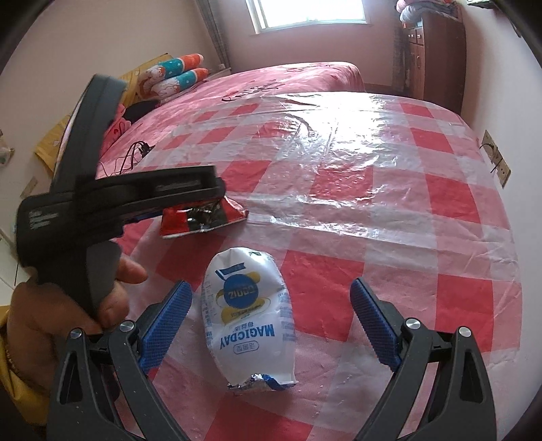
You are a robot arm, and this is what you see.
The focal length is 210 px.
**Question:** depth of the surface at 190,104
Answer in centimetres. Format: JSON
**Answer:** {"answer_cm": 103.3}

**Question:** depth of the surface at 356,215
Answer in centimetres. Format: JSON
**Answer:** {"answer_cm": 16.0}

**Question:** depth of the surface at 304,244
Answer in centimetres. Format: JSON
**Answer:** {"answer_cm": 15.5}

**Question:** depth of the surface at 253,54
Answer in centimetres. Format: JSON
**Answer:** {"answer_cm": 209.8}

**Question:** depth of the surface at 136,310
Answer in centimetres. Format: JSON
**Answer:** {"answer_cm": 15.0}

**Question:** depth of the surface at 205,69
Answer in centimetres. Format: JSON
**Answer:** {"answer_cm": 173.3}

